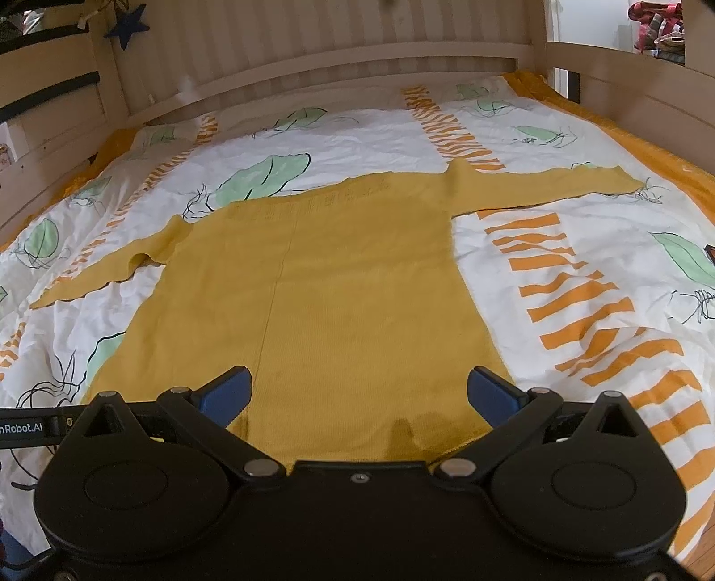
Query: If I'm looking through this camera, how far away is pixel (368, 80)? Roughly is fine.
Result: 108 centimeters
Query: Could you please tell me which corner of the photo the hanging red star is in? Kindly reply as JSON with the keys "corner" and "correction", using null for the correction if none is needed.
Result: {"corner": "upper left", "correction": "The star is blue, not red."}
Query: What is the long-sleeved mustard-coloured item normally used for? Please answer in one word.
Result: Wearing
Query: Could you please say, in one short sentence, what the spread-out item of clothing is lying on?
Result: It is lying on a bed with a patterned white cover.
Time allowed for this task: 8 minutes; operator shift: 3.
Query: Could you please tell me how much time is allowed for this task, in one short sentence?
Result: The time allowed for this task is 8 minutes.
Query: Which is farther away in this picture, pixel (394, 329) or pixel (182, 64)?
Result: pixel (182, 64)
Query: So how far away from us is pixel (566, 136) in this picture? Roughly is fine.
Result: 55 centimeters
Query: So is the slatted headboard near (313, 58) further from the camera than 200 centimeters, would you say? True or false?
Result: false
